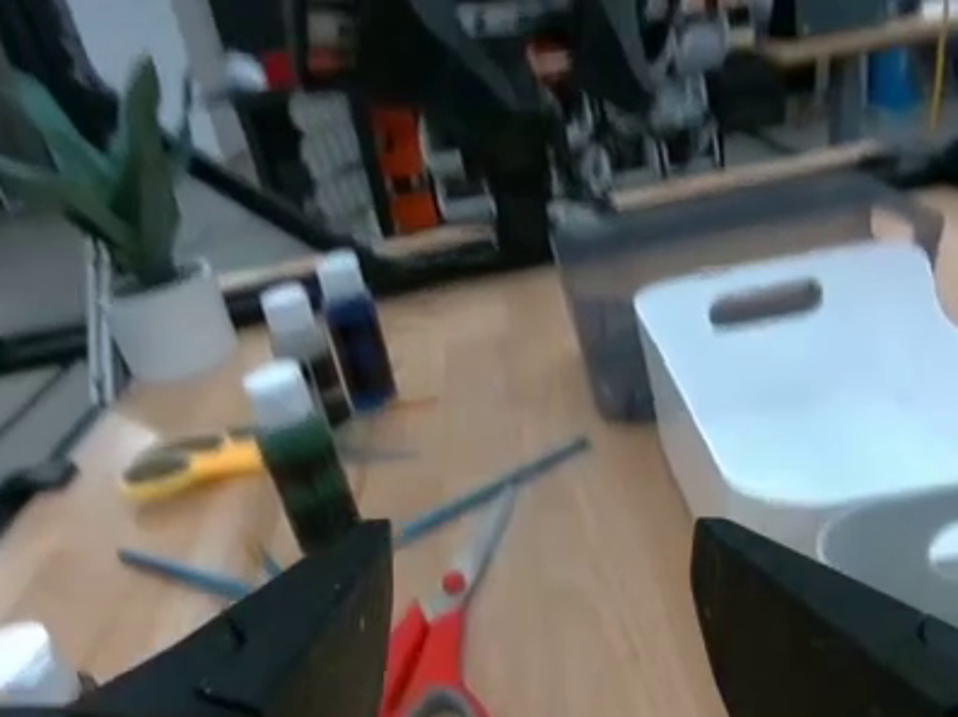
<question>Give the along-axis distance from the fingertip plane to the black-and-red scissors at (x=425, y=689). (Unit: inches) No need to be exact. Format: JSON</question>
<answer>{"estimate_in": 6}</answer>
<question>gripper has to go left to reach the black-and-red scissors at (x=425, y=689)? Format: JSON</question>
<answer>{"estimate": true}</answer>
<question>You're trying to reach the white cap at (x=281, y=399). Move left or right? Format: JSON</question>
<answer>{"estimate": "left"}</answer>
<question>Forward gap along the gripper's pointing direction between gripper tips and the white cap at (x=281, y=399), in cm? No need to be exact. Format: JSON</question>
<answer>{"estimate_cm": 23}</answer>
